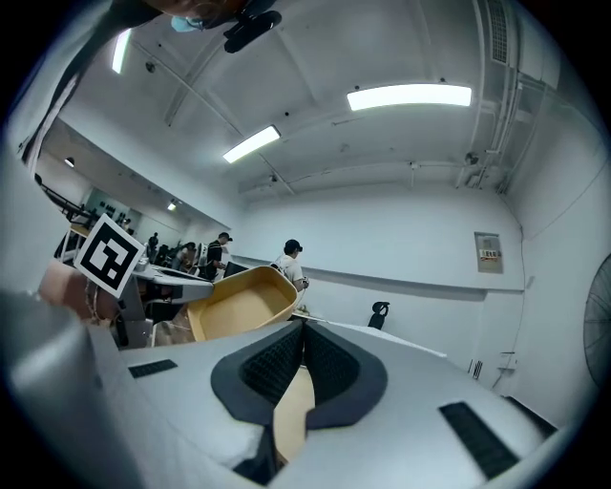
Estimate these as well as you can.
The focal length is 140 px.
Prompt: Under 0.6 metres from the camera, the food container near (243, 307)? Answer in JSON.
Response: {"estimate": true}

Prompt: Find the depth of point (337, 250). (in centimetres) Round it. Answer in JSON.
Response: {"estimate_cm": 217}

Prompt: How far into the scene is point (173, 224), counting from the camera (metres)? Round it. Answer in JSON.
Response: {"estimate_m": 5.21}

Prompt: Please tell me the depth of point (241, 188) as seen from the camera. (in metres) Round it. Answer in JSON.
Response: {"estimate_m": 3.48}

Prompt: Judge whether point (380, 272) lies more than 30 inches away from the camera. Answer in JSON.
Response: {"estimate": true}

